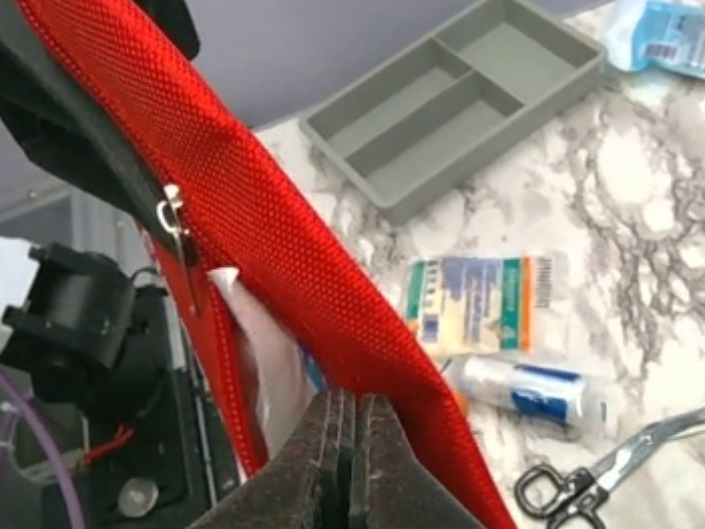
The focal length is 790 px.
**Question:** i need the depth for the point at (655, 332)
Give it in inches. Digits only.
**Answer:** 20.8

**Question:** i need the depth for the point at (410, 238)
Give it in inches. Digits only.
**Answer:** 25.0

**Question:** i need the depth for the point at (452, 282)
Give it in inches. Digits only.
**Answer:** 23.1

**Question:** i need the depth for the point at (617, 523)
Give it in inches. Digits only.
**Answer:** 18.2

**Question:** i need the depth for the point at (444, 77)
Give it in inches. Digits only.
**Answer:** 28.6

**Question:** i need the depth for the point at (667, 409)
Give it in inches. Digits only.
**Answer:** 19.5

